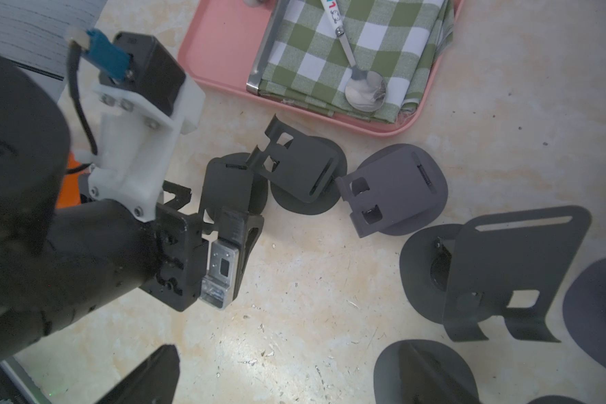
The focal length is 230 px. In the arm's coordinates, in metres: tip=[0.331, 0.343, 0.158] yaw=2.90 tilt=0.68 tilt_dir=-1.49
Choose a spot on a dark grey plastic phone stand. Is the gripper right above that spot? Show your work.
Dark grey plastic phone stand: at (394, 191)
Spot straight below the gripper: (325, 297)
Gap right in the image ≈ 0.068 m
Gap up in the image ≈ 0.093 m
Image right, in the arm's axes = (cos(yaw), sin(yaw)) = (cos(2.90), sin(2.90)) = (-0.971, 0.239)
Image up, in the arm's axes = (-sin(yaw), cos(yaw)) = (-0.239, -0.971)
Move = gap right × image right + gap up × image up = 0.068 × (-0.971, 0.239) + 0.093 × (-0.239, -0.971) = (-0.088, -0.074) m
New position = tip + move = (0.331, 0.343) + (-0.088, -0.074) = (0.243, 0.269) m
Distance to move = √((-0.088)² + (-0.074)²) = 0.115 m
Lined up (within 0.02 m)? 0.115 ≥ 0.02, so no
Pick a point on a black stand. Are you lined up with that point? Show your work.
Black stand: at (422, 374)
Spot straight below the gripper: (325, 297)
Gap right in the image ≈ 0.047 m
Gap up in the image ≈ -0.001 m
Image right, in the arm's axes = (cos(yaw), sin(yaw)) = (cos(2.90), sin(2.90)) = (-0.971, 0.239)
Image up, in the arm's axes = (-sin(yaw), cos(yaw)) = (-0.239, -0.971)
Move = gap right × image right + gap up × image up = 0.047 × (-0.971, 0.239) + (-0.001) × (-0.239, -0.971) = (-0.045, 0.012) m
New position = tip + move = (0.331, 0.343) + (-0.045, 0.012) = (0.286, 0.355) m
Distance to move = √((-0.045)² + 0.012²) = 0.047 m
Lined up (within 0.02 m)? 0.047 ≥ 0.02, so no
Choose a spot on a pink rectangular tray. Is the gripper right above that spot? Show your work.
Pink rectangular tray: at (219, 49)
Spot straight below the gripper: (325, 297)
Gap right in the image ≈ -0.132 m
Gap up in the image ≈ 0.290 m
Image right, in the arm's axes = (cos(yaw), sin(yaw)) = (cos(2.90), sin(2.90)) = (-0.971, 0.239)
Image up, in the arm's axes = (-sin(yaw), cos(yaw)) = (-0.239, -0.971)
Move = gap right × image right + gap up × image up = -0.132 × (-0.971, 0.239) + 0.290 × (-0.239, -0.971) = (0.059, -0.313) m
New position = tip + move = (0.331, 0.343) + (0.059, -0.313) = (0.390, 0.030) m
Distance to move = √(0.059² + (-0.313)²) = 0.319 m
Lined up (within 0.02 m)? 0.319 ≥ 0.02, so no
